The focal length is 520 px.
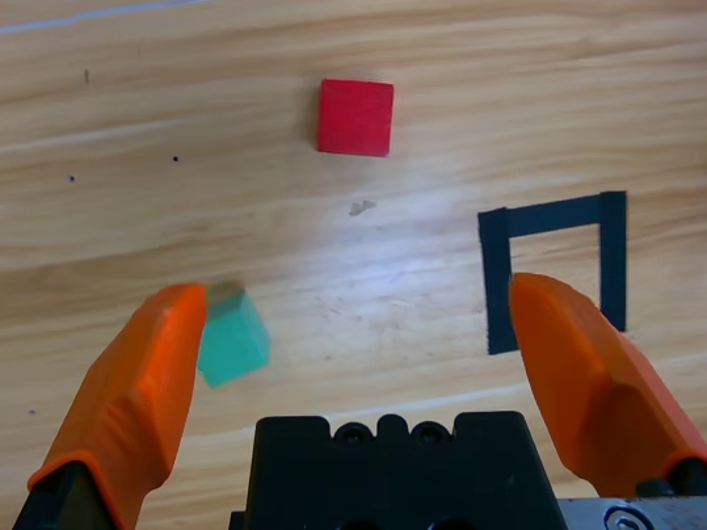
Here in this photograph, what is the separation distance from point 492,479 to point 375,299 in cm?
28.1

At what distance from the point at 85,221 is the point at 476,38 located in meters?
0.27

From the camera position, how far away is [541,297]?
0.414ft

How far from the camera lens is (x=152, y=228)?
1.074 feet

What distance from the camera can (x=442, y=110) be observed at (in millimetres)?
330

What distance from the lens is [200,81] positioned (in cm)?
31.1

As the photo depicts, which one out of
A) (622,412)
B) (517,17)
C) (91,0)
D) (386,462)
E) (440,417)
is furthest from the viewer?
(440,417)

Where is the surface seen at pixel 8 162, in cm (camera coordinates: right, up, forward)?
(-21.5, 6.4, 30.8)

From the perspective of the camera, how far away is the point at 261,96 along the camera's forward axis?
1.038ft

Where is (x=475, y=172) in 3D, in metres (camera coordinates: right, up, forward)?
(0.079, 0.060, 0.341)

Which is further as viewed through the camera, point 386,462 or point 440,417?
point 440,417

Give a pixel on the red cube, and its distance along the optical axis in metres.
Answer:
(356, 114), 0.286 metres

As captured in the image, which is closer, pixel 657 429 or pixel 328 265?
pixel 657 429

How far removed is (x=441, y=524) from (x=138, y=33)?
32.2cm

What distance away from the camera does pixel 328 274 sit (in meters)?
0.35

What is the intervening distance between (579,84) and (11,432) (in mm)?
450

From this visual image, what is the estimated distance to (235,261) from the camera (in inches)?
13.31

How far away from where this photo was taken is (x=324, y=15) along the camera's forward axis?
0.31 m
